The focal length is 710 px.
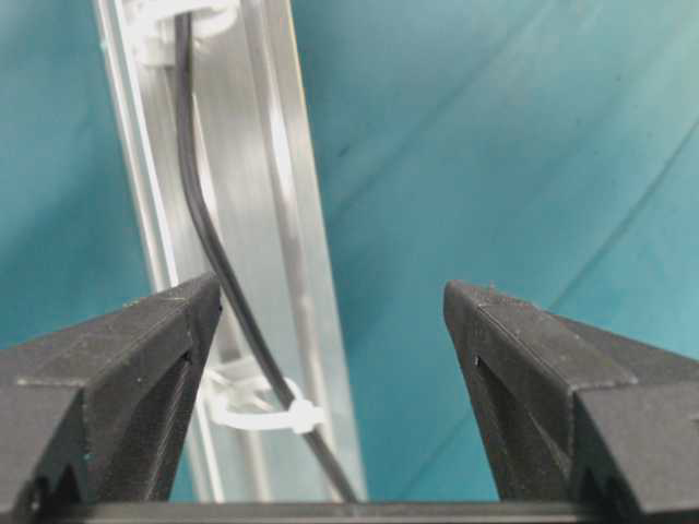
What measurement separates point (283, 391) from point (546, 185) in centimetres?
18.3

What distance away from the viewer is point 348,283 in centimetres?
29.7

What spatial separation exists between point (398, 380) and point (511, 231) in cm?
9.1

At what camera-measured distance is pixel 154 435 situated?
0.12 metres

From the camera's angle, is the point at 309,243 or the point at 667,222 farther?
the point at 667,222

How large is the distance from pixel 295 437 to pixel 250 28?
0.479 feet

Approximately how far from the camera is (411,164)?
1.005 ft

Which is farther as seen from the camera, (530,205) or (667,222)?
(667,222)

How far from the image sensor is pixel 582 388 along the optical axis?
0.09 metres

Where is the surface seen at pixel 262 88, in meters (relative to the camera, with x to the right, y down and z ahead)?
(-0.029, -0.063, 0.243)

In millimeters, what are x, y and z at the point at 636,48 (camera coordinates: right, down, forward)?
(152, -117, 371)

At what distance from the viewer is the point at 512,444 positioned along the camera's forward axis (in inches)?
4.97

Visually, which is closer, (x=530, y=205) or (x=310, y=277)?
(x=310, y=277)

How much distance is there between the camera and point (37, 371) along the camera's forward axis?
0.293 feet

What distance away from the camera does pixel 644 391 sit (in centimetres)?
8.6

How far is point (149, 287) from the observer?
9.94 inches

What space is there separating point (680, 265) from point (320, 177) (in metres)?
0.24

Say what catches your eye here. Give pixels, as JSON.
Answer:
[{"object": "white ring", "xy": [262, 411]}, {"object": "cable", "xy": [214, 250]}]
